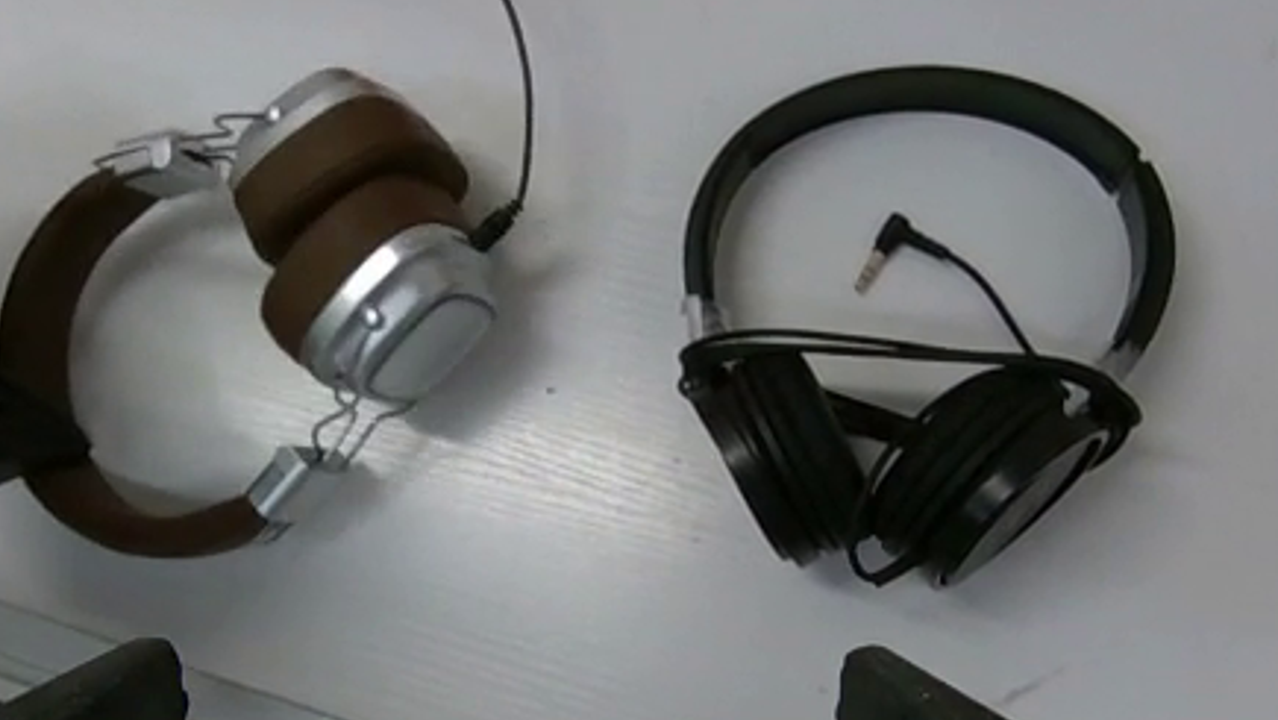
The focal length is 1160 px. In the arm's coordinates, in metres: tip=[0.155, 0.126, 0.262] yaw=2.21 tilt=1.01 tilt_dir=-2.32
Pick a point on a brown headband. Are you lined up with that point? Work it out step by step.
Brown headband: at (101, 207)
Where the gripper would land if it went straight down: (745, 661)
Error right in the image ≈ -0.240 m
Error up in the image ≈ 0.175 m
Image right, in the arm's axes = (cos(yaw), sin(yaw)) = (cos(2.21), sin(2.21)) = (-0.597, 0.803)
Image up, in the arm's axes = (-sin(yaw), cos(yaw)) = (-0.803, -0.597)
Move = error right * image right + error up * image up = -0.240 * (-0.597, 0.803) + 0.175 * (-0.803, -0.597) = (0.003, -0.297) m
Goal = tip + move = (0.155, 0.126) + (0.003, -0.297) = (0.158, -0.171) m
Distance to move = sqrt(0.003^2 + (-0.297)^2) = 0.297 m
Lined up (within 0.02 m)? 0.297 >= 0.02, so no
